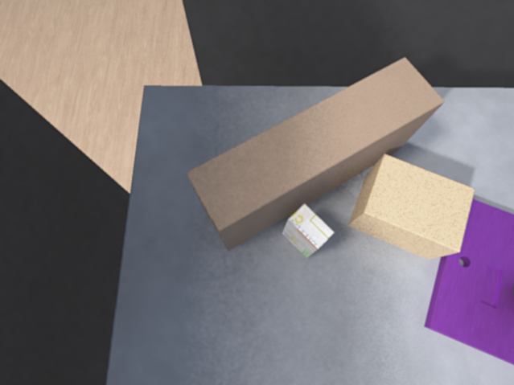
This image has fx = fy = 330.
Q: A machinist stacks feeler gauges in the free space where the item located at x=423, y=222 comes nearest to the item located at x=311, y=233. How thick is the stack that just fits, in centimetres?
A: 3.3
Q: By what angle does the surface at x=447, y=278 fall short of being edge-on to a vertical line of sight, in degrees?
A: 90
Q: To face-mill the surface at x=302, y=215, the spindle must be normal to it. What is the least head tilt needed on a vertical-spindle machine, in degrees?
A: 0
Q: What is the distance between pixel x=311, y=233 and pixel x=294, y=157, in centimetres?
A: 6.1
